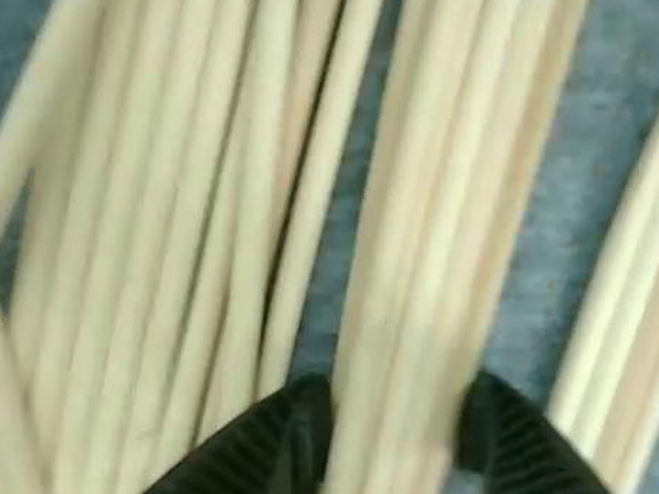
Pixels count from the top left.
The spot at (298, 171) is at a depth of 123 mm.
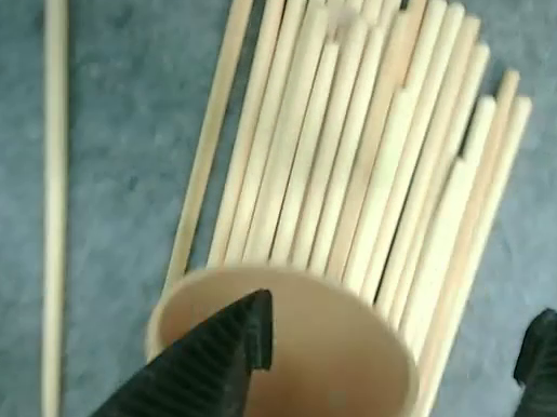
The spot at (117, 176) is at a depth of 177 mm.
